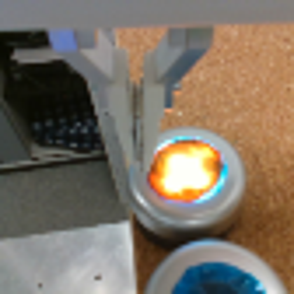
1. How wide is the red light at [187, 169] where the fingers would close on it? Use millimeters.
37 mm
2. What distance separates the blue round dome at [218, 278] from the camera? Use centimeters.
16 cm
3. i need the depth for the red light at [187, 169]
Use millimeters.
204 mm
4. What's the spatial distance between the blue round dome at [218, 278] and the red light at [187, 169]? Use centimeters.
6 cm
